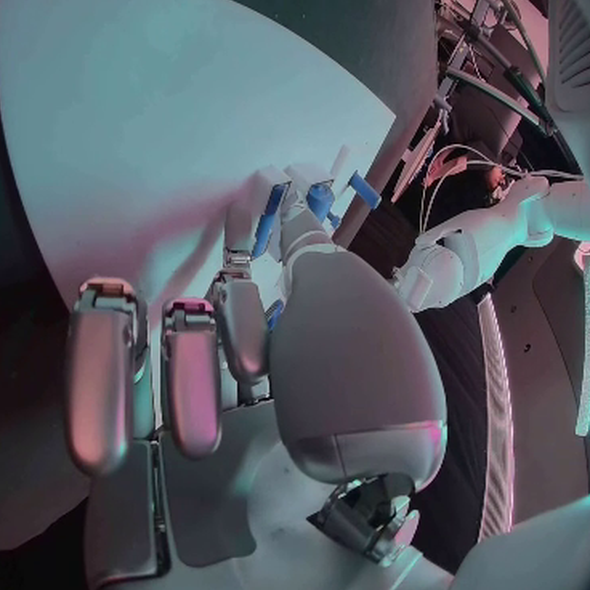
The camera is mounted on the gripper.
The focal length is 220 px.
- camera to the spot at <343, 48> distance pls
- around 4.0 inches
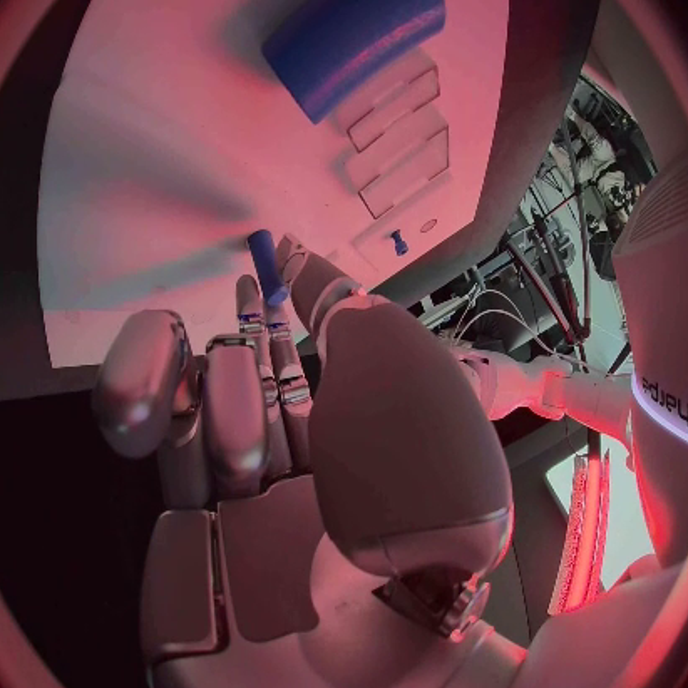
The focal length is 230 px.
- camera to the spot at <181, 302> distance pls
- around 6.3 inches
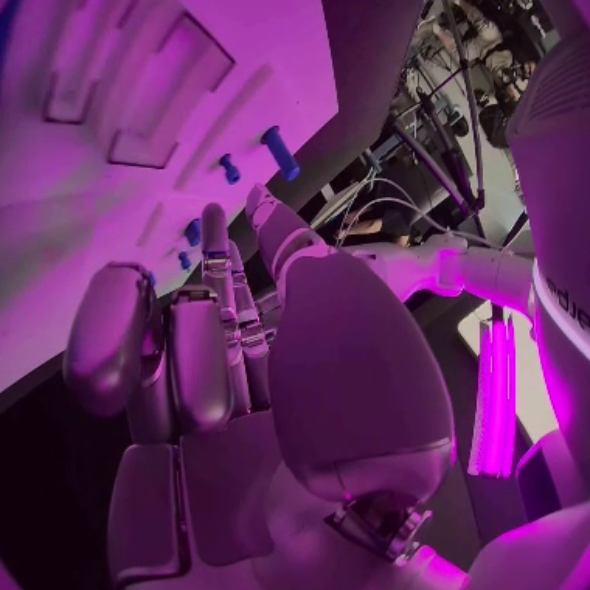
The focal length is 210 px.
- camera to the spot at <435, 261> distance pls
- around 15.3 inches
